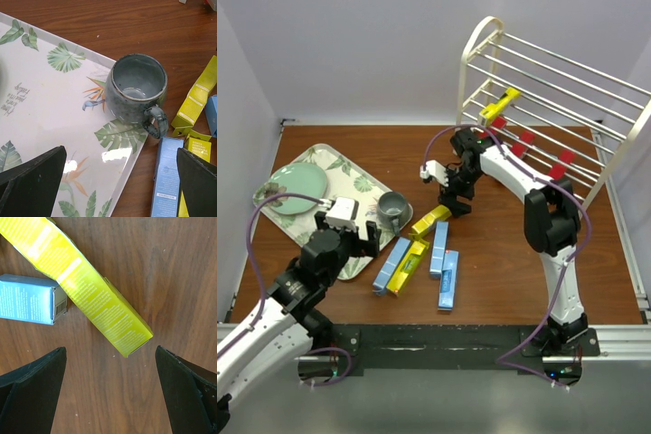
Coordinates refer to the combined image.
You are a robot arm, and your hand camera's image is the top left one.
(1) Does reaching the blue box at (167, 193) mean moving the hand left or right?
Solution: right
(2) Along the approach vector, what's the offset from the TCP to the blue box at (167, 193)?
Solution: 2.0 cm
